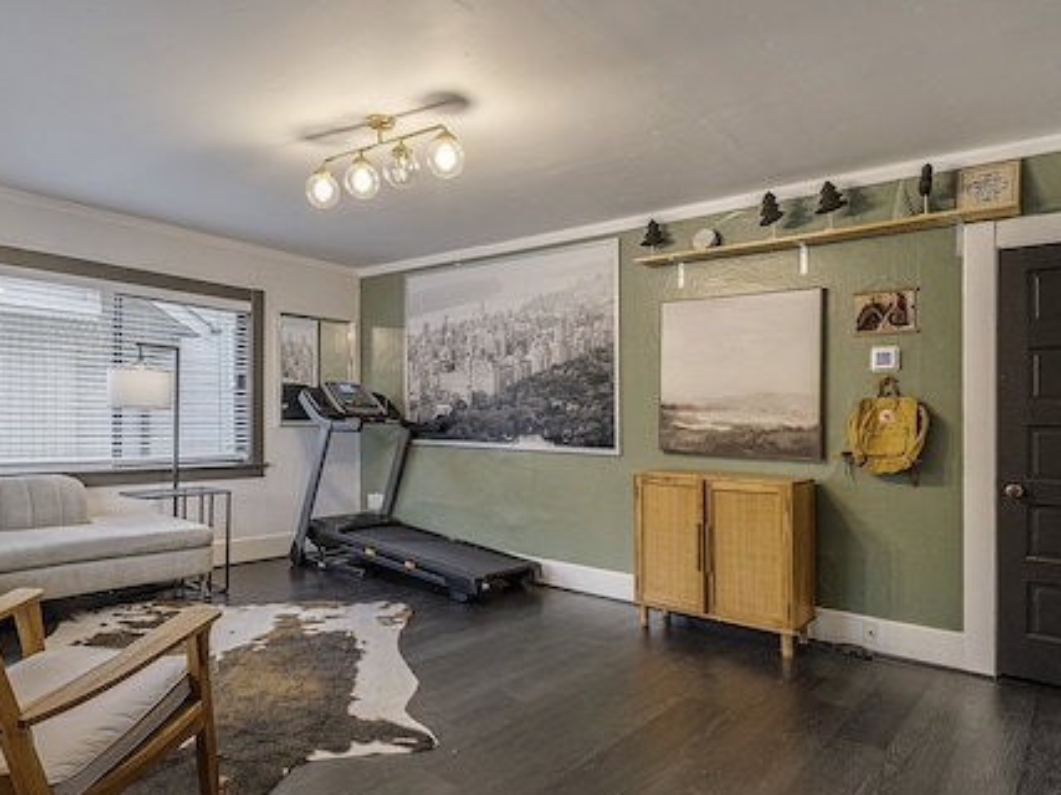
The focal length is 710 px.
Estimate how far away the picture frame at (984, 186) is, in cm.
338.2
